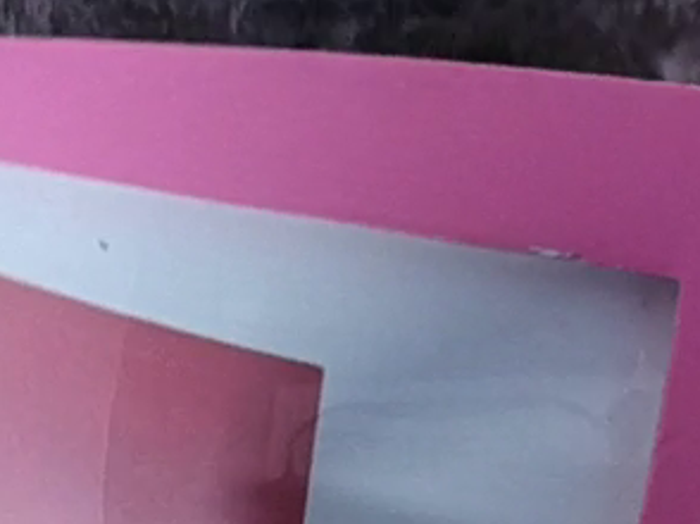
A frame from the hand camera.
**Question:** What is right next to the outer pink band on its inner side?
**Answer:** A pale grey-blue band runs along the inner side of the pink band.

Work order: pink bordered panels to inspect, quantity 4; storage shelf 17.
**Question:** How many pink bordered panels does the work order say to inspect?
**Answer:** 4 panels

**Question:** For the log: distance between pixel (558, 425) and the point at (467, 413)? A rough figure will do.
**Answer:** 12 millimeters.

**Question:** Which one is less deep in the scene, pixel (44, 10) or the point at (467, 413)?
**Answer:** The point at (467, 413).

**Question:** How far does the camera sit from pixel (201, 510)? A rough figure will do.
**Answer:** 124 millimeters.

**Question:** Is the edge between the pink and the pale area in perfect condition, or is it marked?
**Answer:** It is slightly marked, with a small whitish scuff near the right-hand corner.

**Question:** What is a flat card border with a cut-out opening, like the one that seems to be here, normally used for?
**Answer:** It is normally used to frame or set off a picture or something on display.

**Question:** how far is pixel (134, 460) from pixel (698, 389) in real life
A rough figure will do.
**Answer:** 90 millimeters.

